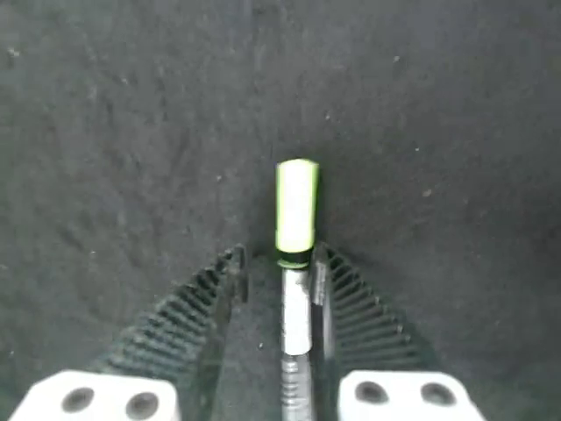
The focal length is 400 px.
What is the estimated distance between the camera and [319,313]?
4.96 inches

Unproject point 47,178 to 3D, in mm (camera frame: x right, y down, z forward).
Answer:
(-71, -8, 125)

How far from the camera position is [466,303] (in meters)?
0.129

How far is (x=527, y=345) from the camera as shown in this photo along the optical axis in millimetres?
132

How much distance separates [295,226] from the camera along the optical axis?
0.113 m

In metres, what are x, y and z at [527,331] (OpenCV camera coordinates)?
(0.083, 0.041, 0.131)

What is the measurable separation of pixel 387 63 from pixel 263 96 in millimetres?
35

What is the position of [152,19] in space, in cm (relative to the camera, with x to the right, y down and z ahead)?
(-3.4, -5.1, 11.0)

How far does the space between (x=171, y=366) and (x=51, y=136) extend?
8.0cm

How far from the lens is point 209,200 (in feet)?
0.406

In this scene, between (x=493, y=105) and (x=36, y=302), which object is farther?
(x=36, y=302)

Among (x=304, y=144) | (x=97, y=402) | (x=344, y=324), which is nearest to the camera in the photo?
(x=97, y=402)

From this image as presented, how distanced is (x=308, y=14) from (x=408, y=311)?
9.6cm

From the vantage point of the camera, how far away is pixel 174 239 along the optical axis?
0.128 m

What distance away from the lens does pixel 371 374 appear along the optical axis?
77 millimetres

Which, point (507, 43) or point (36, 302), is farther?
point (36, 302)

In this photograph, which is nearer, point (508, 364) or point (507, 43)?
point (507, 43)

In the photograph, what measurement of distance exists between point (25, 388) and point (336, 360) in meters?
0.130

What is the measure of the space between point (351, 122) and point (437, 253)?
49 mm

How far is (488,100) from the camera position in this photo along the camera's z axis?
0.363 feet

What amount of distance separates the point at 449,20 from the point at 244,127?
0.062 m

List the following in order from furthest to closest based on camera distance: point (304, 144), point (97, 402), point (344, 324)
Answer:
point (304, 144)
point (344, 324)
point (97, 402)

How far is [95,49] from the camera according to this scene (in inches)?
4.44
